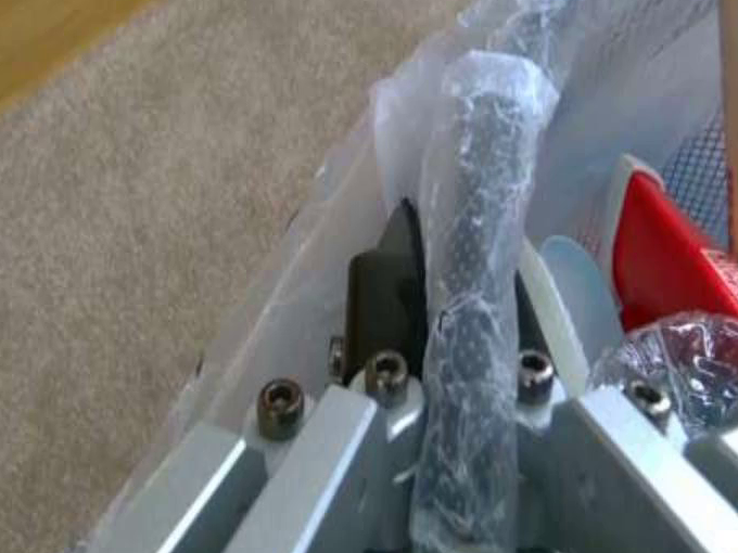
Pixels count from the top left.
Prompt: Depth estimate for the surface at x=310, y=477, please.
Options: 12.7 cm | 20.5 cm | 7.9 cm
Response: 7.9 cm

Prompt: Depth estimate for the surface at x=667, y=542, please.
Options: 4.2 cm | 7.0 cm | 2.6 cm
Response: 7.0 cm

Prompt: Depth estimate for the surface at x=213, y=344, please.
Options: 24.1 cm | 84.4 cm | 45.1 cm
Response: 45.1 cm

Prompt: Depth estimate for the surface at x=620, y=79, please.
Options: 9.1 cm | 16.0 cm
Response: 16.0 cm

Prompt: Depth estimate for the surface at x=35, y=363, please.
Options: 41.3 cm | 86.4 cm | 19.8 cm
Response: 41.3 cm

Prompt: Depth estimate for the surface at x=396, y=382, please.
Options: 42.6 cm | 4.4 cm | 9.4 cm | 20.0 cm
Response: 9.4 cm

